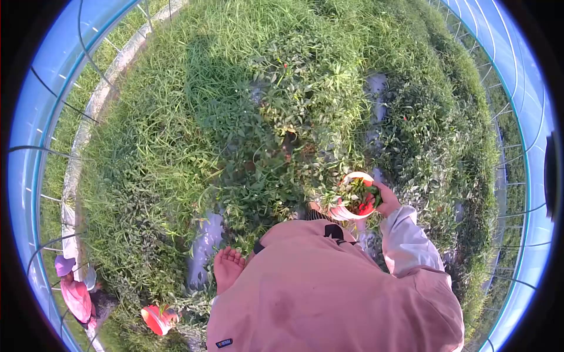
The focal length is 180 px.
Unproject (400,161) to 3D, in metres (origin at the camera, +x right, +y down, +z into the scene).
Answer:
(0.910, -0.123, 1.190)

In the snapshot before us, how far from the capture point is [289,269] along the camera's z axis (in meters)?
0.244

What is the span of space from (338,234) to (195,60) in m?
1.506

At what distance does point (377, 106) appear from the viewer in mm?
1428

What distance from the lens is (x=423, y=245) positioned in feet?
0.972

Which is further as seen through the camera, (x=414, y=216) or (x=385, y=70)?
(x=385, y=70)

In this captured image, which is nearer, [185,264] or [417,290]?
[417,290]

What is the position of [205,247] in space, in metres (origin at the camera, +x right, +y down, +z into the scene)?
(-0.587, 0.534, 1.191)

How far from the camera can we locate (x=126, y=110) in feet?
3.774

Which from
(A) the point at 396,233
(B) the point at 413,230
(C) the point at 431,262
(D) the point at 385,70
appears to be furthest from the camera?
(D) the point at 385,70

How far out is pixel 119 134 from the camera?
92.0cm

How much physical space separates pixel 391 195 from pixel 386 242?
14.7cm

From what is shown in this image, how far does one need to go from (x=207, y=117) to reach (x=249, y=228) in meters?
0.696

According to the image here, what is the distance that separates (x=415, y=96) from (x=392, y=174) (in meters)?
0.873

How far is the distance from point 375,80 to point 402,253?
194.7cm

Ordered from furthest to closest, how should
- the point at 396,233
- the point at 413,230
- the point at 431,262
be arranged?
the point at 396,233 > the point at 413,230 > the point at 431,262

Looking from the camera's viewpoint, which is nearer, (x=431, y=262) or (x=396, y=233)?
(x=431, y=262)

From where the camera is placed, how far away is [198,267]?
117.7cm

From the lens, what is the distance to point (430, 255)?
235 millimetres

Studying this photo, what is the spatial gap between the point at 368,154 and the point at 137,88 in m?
2.121

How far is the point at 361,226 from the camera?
1.291 m

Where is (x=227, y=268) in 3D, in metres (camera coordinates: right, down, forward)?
(-0.169, 0.277, 0.477)

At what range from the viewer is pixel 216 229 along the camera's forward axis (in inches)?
49.81
